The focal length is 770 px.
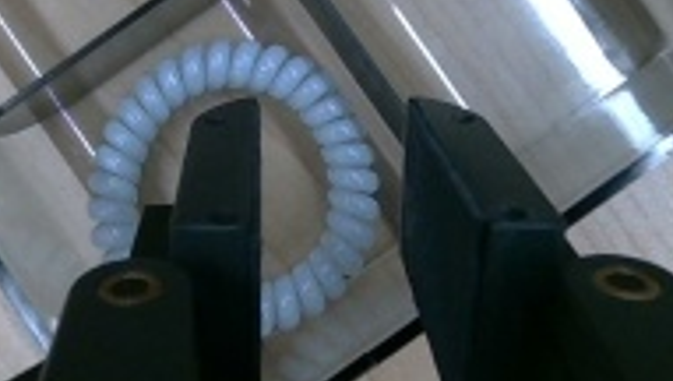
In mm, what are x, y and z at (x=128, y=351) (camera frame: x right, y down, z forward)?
(-17, 13, 61)

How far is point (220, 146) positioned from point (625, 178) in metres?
0.056

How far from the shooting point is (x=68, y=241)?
146 mm

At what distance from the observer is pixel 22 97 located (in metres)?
0.117

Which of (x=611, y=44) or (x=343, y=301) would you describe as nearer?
(x=343, y=301)

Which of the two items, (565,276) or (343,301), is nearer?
(565,276)

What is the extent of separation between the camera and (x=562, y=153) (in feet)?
0.478

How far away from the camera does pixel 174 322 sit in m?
0.065

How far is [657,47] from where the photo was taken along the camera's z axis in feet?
0.499

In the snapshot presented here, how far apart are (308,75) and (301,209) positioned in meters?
0.025

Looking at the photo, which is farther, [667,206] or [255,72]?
[667,206]

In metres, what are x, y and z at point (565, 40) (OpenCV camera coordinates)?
(0.044, -0.029, 0.149)

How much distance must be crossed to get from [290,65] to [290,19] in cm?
1.4

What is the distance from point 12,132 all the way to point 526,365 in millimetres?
101

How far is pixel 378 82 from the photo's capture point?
14.6 centimetres

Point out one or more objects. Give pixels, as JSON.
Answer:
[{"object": "white coil tie", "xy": [350, 181]}]

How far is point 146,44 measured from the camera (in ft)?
0.461

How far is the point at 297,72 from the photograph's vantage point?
12.9 centimetres
